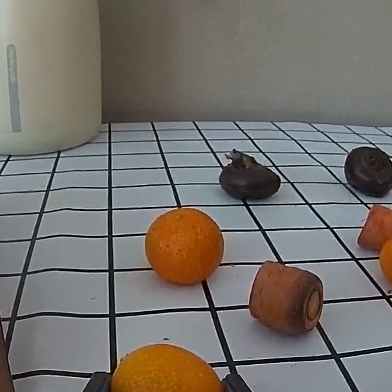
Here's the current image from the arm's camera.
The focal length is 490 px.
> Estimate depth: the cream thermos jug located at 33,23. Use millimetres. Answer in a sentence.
The cream thermos jug located at 33,23 lies at roughly 372 millimetres from the camera.
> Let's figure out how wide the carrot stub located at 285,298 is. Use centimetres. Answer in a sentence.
A grasp on the carrot stub located at 285,298 requires a jaw opening of about 3.3 centimetres.
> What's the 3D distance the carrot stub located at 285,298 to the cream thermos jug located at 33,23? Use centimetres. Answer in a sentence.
A string stretched from the carrot stub located at 285,298 to the cream thermos jug located at 33,23 would measure 32.9 centimetres.
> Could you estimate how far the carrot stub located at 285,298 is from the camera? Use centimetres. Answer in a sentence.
The carrot stub located at 285,298 appears at a camera distance of 20.0 centimetres.
